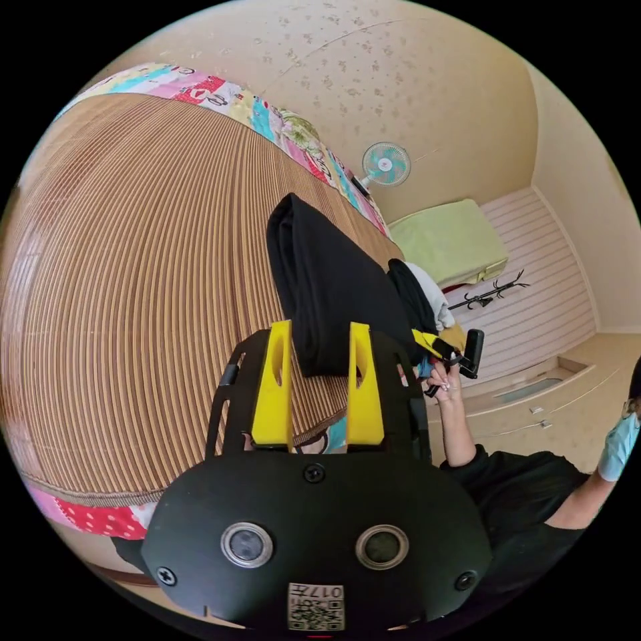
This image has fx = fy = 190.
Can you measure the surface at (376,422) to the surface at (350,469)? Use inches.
1.0
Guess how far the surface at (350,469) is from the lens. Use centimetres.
4.7
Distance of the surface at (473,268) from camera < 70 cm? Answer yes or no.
No.
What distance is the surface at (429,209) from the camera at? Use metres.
1.806
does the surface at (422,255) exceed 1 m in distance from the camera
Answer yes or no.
Yes.
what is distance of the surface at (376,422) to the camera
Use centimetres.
6.7
